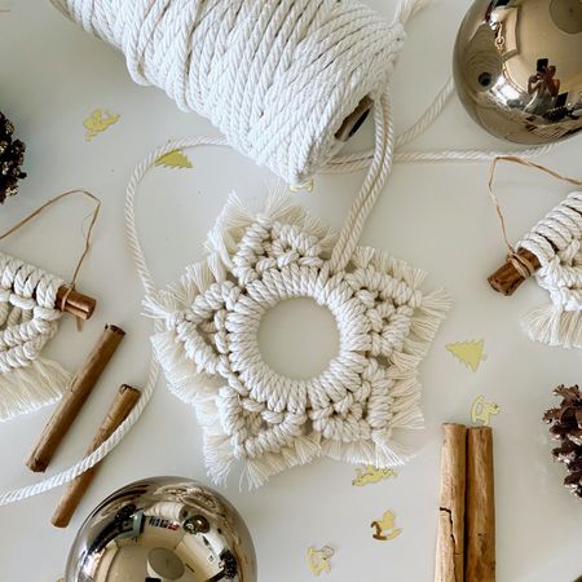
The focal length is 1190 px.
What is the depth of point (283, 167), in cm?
51.5
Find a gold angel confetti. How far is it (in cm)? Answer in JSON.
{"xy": [371, 475], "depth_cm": 54.5}
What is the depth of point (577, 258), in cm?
53.9
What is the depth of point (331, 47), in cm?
49.4
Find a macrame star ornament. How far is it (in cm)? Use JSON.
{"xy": [278, 400], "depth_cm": 53.0}
